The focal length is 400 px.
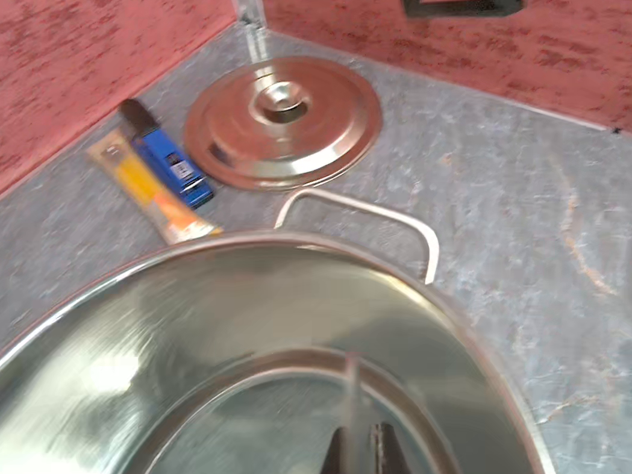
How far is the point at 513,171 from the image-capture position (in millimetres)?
461

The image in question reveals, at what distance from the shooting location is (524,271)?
0.386m

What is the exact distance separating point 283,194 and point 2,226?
311 mm

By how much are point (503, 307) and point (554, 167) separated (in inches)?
7.85

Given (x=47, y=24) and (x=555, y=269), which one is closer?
(x=555, y=269)

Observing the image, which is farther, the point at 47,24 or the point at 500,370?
the point at 47,24

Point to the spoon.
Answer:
(353, 399)

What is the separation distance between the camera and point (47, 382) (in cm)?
23.1

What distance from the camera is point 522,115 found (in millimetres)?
513

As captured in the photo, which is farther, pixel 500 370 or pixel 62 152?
pixel 62 152

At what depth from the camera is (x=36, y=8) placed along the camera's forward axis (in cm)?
50.6

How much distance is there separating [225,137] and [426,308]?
1.296 ft

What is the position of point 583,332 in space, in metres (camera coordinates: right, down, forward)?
(0.243, 0.081, 0.345)

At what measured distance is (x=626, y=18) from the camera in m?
0.448

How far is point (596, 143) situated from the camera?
1.543 ft

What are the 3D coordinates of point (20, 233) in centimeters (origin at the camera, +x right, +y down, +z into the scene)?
(-31.8, -0.5, 48.9)

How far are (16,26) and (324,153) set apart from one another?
37.5 cm

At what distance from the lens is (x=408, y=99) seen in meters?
0.556
